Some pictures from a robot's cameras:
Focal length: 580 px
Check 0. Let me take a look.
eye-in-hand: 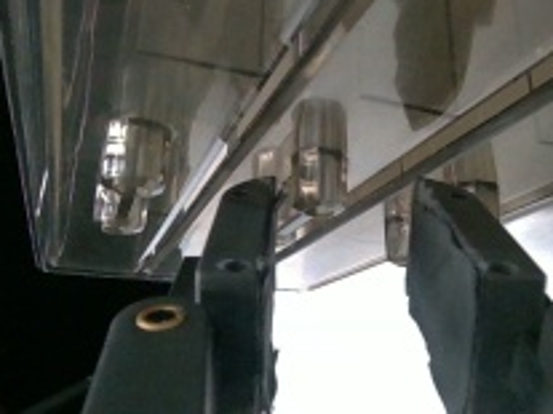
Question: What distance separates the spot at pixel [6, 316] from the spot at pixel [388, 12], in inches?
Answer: 44.6

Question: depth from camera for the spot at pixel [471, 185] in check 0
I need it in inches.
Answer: 3.8

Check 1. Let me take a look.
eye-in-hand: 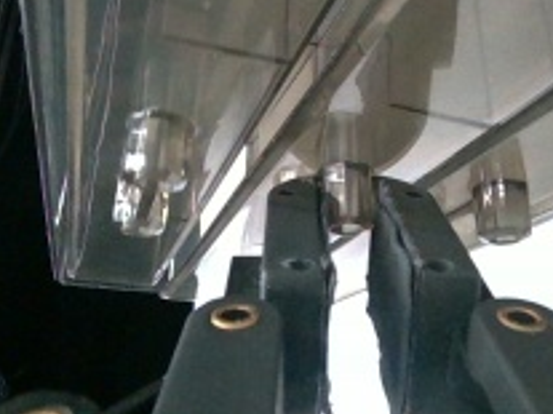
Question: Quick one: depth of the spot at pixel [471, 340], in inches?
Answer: 2.7

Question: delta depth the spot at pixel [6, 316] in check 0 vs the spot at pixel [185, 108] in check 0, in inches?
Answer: 38.1

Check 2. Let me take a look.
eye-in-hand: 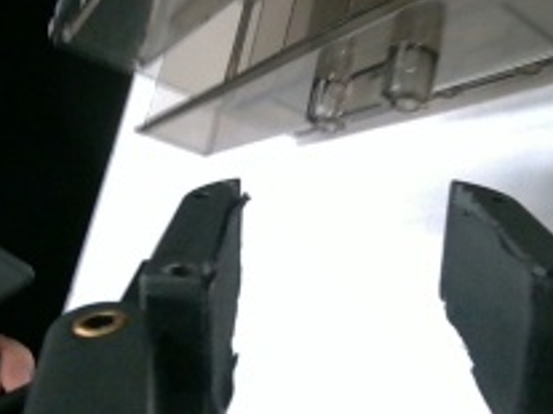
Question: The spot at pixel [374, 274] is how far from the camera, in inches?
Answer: 7.3

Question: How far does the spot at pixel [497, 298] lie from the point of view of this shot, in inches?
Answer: 3.2

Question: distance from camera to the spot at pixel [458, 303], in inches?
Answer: 3.8

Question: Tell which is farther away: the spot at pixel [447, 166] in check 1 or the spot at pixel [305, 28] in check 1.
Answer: spot at pixel [447, 166] in check 1

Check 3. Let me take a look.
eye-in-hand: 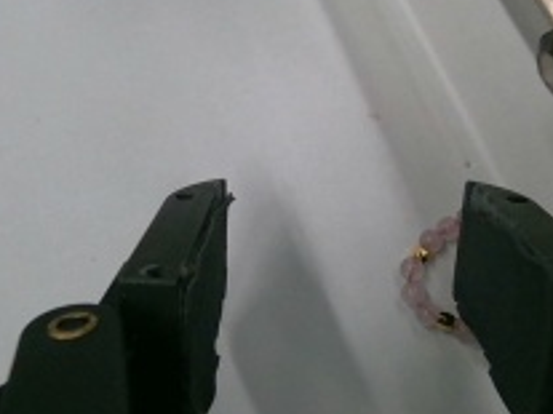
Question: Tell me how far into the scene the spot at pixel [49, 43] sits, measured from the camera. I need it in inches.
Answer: 5.6

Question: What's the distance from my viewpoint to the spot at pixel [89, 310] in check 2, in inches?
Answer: 2.8

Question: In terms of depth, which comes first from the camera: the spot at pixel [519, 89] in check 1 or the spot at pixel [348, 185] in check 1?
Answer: spot at pixel [519, 89] in check 1

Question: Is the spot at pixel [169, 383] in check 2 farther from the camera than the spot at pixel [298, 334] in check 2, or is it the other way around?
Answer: spot at pixel [298, 334] in check 2

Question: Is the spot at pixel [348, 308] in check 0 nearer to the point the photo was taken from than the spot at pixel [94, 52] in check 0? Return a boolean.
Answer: false

